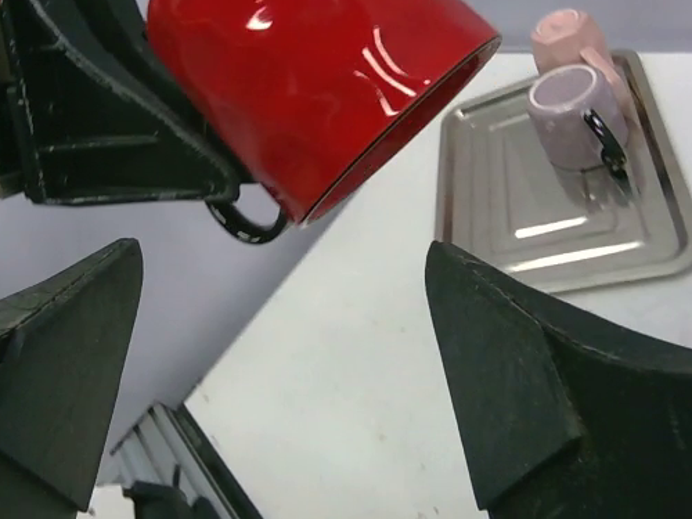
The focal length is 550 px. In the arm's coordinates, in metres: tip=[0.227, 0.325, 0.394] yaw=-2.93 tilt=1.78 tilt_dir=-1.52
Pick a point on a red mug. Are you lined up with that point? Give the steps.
Red mug: pixel (317, 49)
Where the gripper would land if it went straight down: below the image
Offset right in the image ~ 0.036 m
Offset up in the image ~ 0.025 m
Image right, in the arm's axes = (cos(yaw), sin(yaw)) = (cos(-2.93), sin(-2.93)) = (-0.978, -0.210)
Image up, in the arm's axes = (-sin(yaw), cos(yaw)) = (0.210, -0.978)
Move = offset right * image right + offset up * image up = 0.036 * (-0.978, -0.210) + 0.025 * (0.210, -0.978) = (-0.030, -0.032) m
Goal = tip + move = (0.227, 0.325) + (-0.030, -0.032) = (0.197, 0.293) m
Length of the move = sqrt((-0.030)**2 + (-0.032)**2) = 0.044 m
Lined up (within 0.02 m)? 0.044 >= 0.02, so no
